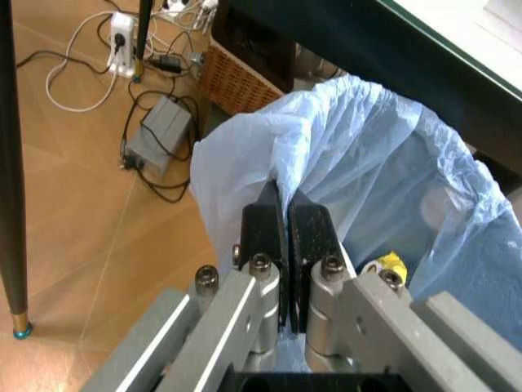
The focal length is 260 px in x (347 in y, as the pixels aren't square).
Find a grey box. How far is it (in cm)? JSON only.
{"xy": [167, 120], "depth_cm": 98.5}
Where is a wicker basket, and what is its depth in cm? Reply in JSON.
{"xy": [231, 83], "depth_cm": 93.6}
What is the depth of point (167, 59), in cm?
116.0
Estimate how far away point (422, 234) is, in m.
0.23
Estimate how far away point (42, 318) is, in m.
0.64
